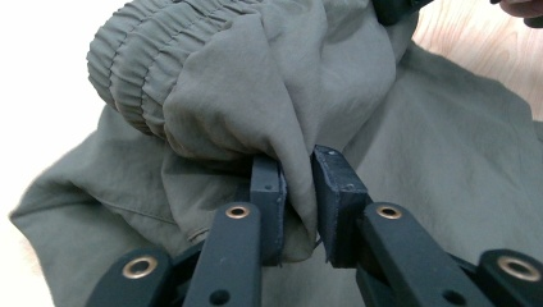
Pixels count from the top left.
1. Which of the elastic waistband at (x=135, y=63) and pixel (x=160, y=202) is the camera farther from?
Pixel (x=160, y=202).
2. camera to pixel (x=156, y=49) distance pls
Approx. 3.6 inches.
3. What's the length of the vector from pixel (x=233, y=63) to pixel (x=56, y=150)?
Approx. 5.9 inches.
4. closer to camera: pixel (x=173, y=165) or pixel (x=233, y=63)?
Pixel (x=233, y=63).
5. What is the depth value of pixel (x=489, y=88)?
Approx. 9.5 inches.
